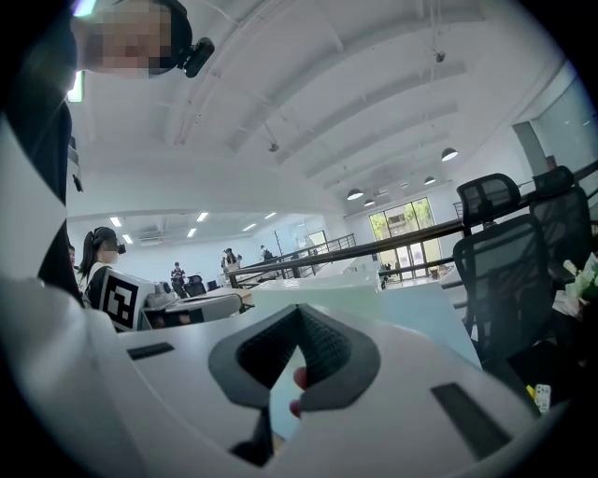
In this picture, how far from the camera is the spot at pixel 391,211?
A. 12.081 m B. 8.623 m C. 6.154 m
C. 6.154 m
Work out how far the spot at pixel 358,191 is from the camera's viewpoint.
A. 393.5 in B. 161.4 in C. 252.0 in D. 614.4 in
B. 161.4 in
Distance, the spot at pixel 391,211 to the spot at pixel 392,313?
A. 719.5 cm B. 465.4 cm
A. 719.5 cm
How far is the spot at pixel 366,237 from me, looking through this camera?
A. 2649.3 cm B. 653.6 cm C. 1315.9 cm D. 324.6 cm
B. 653.6 cm
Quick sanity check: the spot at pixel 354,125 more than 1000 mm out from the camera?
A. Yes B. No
A. Yes
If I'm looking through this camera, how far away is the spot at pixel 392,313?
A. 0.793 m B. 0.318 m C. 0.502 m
C. 0.502 m
